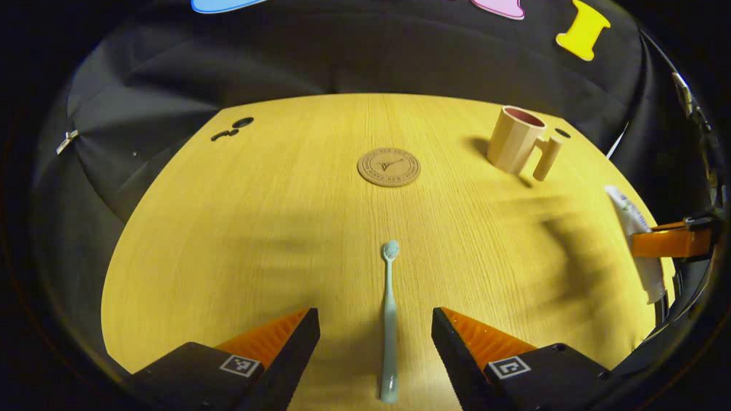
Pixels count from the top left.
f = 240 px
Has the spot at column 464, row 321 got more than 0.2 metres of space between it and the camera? No
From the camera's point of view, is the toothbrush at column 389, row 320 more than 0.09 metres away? Yes
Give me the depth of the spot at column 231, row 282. ~0.202 metres
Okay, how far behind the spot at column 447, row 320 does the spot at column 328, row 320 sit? ~0.060 metres
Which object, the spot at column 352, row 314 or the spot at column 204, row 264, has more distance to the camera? The spot at column 204, row 264
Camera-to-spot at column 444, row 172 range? ~0.323 metres
